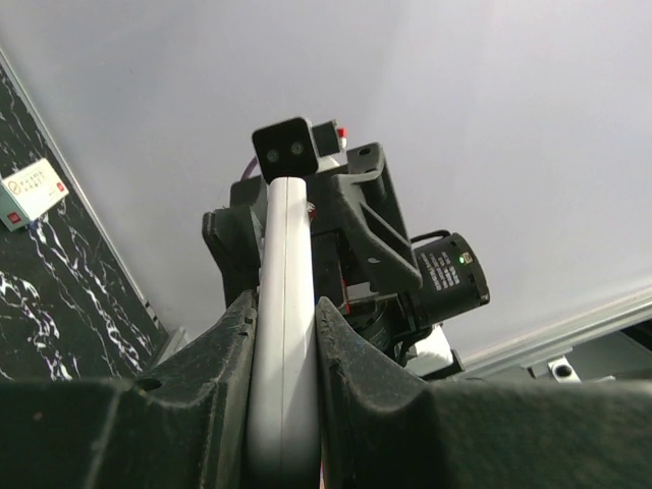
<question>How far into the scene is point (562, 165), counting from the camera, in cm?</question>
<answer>about 77.5 cm</answer>
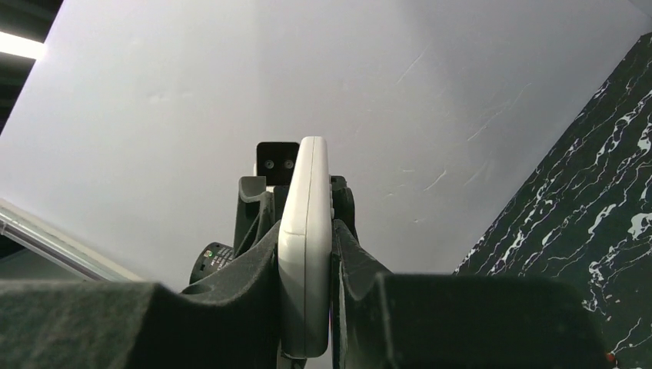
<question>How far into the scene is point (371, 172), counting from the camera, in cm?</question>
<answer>about 69.3 cm</answer>
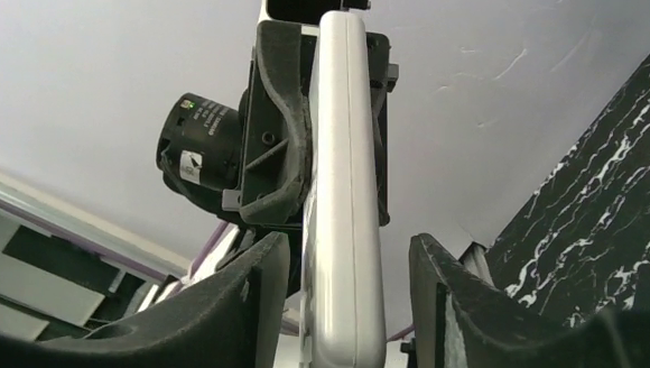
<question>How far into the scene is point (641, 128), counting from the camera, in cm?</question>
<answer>about 56.3 cm</answer>
